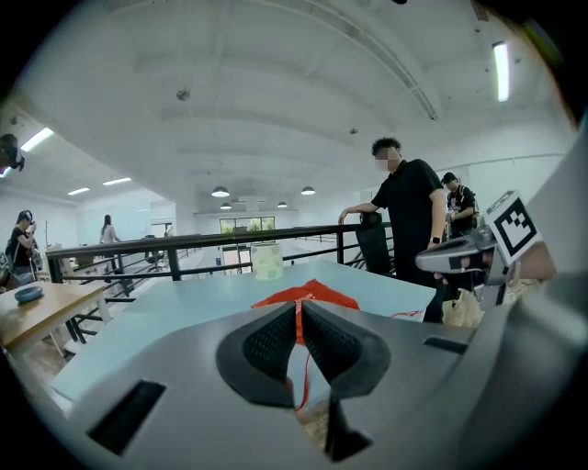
Prompt: How much distance separates the camera from pixel (x=365, y=308)?
A. 1.065 m B. 0.386 m C. 0.641 m
Response: B

Prompt: Let me know the depth of pixel (x=335, y=147).
A. 2.552 m B. 4.126 m C. 10.786 m D. 6.671 m
Response: B

Prompt: Which is the more distant of pixel (x=233, y=151) and pixel (x=402, y=301)?
A. pixel (x=402, y=301) B. pixel (x=233, y=151)
Response: B

Prompt: Now determine: pixel (x=171, y=218) or pixel (x=173, y=296), which is farther from the camera?
A. pixel (x=171, y=218) B. pixel (x=173, y=296)
Response: A

Prompt: How far does pixel (x=174, y=299) lie from the point of view of this shot?
A. 0.457 m B. 0.778 m C. 1.324 m
Response: A

Prompt: What's the distance between pixel (x=233, y=151) and pixel (x=171, y=218)?
A. 1.955 m B. 1.176 m C. 3.250 m
Response: C

